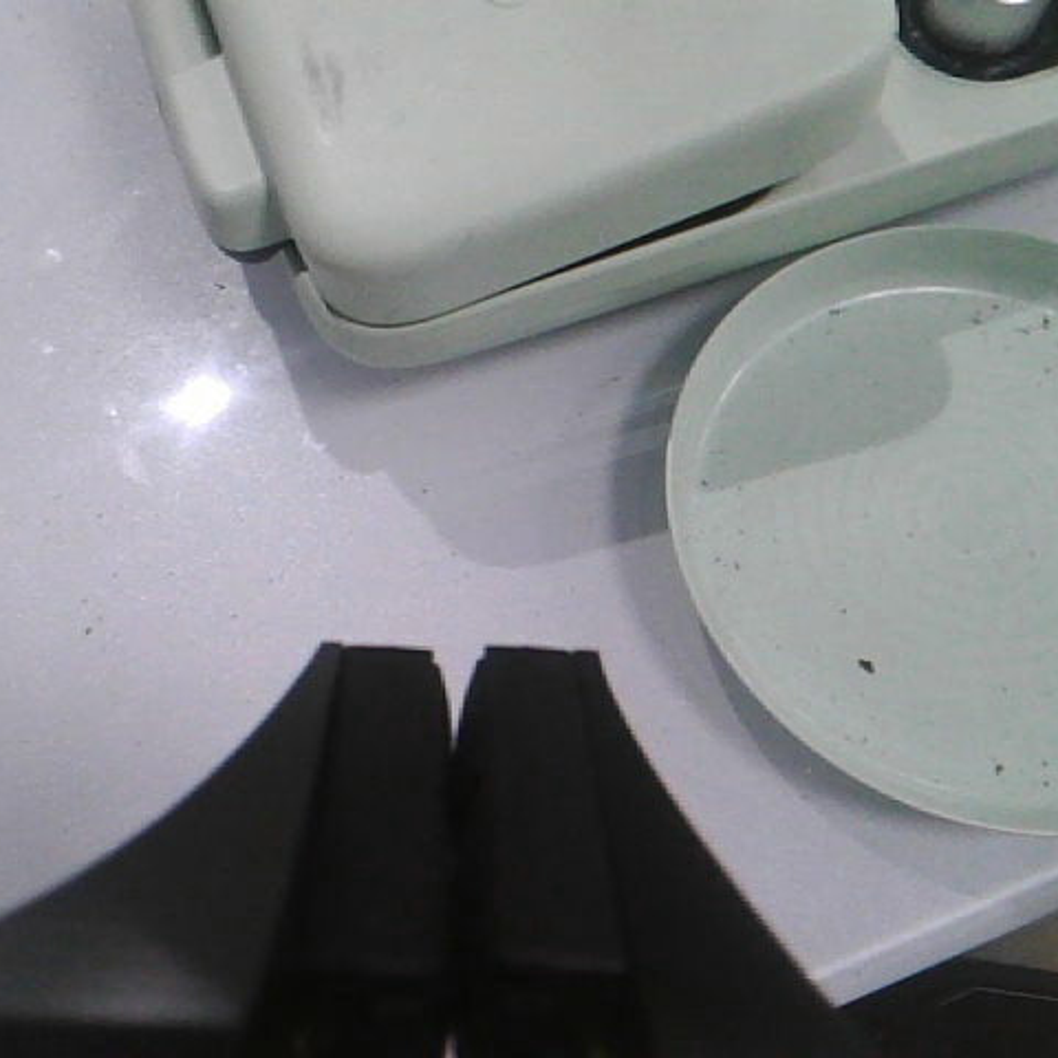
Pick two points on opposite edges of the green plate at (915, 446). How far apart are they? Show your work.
True size ≈ 17.7 cm
Opposite edges: (915, 230), (915, 805)
Apparent size = 805 − 230 = 575 px
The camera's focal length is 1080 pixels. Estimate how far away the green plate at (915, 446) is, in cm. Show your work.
Distance = focal length × true size / apparent size = 1080 × 17.7 / 575 = 33.2 cm
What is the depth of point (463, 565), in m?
0.332
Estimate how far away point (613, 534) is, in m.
0.334
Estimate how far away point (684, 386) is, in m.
0.329
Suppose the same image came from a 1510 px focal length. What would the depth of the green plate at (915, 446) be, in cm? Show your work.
Distance = focal length × true size / apparent size = 1510 × 17.7 / 575 = 46.5 cm
